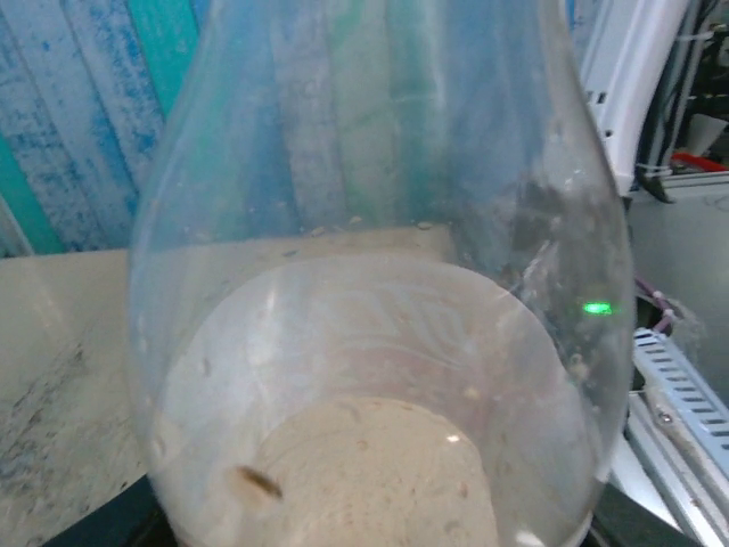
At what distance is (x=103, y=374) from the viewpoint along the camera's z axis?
438 mm

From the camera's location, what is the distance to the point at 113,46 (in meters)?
0.58

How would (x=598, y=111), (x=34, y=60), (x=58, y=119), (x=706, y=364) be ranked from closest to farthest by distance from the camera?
1. (x=598, y=111)
2. (x=706, y=364)
3. (x=34, y=60)
4. (x=58, y=119)

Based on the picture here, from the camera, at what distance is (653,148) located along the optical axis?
23.75 inches

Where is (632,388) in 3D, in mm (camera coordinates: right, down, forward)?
(228, 98, 378)

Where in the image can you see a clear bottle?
(376,286)

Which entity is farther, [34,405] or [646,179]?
[646,179]

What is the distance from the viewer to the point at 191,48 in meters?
0.58

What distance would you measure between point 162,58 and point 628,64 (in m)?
0.55

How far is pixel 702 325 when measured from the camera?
1.414 ft

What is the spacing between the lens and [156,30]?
22.45 inches

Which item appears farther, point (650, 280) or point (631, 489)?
point (650, 280)

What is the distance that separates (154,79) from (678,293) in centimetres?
70.2

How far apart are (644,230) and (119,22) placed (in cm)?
74.4

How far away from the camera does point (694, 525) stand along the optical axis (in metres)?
0.28

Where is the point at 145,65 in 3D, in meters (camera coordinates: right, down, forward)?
(-0.298, -0.281, 0.593)

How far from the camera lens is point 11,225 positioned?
0.71 meters

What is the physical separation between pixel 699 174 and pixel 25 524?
0.96 meters
